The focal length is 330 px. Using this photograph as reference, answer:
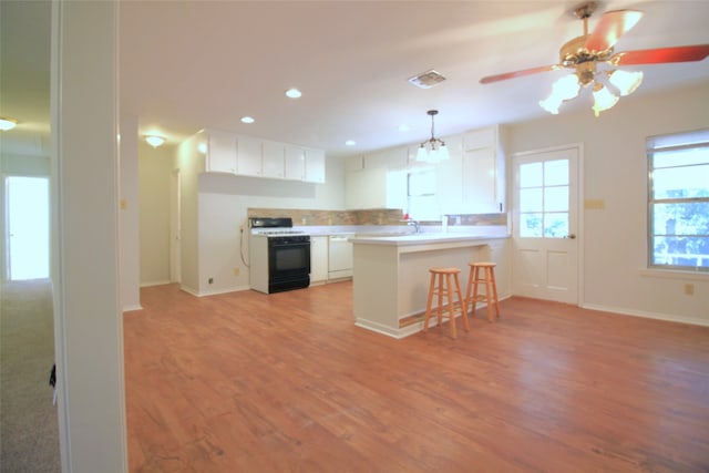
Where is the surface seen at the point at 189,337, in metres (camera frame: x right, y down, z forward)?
(-1.61, 0.99, 3.27)

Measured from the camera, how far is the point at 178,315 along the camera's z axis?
159 inches

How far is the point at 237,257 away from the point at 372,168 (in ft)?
9.94

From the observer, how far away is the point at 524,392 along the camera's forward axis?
2191 millimetres

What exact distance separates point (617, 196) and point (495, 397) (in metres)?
3.35

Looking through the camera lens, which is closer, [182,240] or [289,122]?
[289,122]

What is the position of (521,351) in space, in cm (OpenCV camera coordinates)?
(143, 99, 287)

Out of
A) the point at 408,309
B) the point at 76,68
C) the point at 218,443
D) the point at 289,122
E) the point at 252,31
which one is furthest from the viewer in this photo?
the point at 289,122

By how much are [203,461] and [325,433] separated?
1.95ft

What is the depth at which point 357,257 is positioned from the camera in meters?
3.58

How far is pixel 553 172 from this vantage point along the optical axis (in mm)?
4543

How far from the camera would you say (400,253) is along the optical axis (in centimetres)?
321

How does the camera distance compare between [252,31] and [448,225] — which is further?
[448,225]

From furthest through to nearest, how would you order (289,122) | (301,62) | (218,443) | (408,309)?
(289,122)
(408,309)
(301,62)
(218,443)

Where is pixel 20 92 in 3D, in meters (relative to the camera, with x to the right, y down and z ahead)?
(-3.55, -1.53, 3.55)

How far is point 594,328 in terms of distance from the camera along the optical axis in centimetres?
347

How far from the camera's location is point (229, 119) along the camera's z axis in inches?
173

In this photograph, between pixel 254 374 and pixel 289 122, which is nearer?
pixel 254 374

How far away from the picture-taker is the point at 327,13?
7.11ft

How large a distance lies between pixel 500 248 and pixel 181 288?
16.7 ft

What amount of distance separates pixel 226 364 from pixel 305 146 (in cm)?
427

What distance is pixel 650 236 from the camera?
12.8 ft

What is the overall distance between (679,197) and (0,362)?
679 cm
